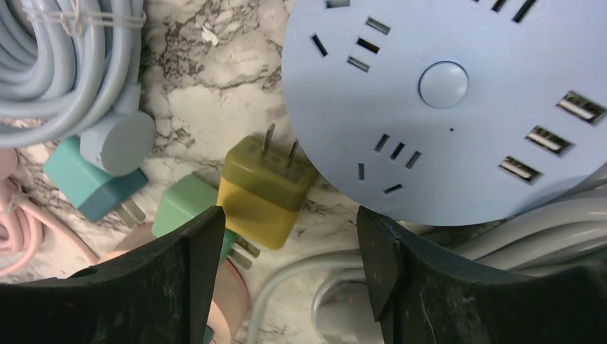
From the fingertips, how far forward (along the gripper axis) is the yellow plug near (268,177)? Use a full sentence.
Counting only the direction the gripper points, the yellow plug near (268,177) is ahead of the jaw tips by 6 millimetres.

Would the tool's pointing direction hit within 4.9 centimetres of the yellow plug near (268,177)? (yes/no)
Yes

